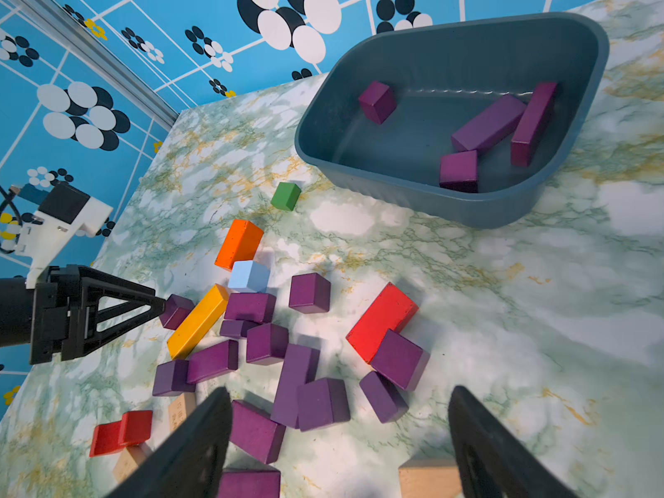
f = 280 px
Compared with the jaws, is the purple bar at [492, 125] on the left or the right?
Answer: Right
Is the small dark purple wooden block at [215, 360] sitting left or right of the fingertips?
Answer: Left
Along the approach direction, how far must the gripper still advance to reach the small dark purple wooden block at [215, 360]? Measure in mm.
Answer: 147 millimetres
Should the jaws be shifted right to match up with the red block at [392, 308]? Write 1 for yes and 0 for no.
Answer: 1
Compute the lateral displacement of the purple cube at [309, 294] from the center of the fingertips. Measure in mm.
Answer: 22 millimetres to the left
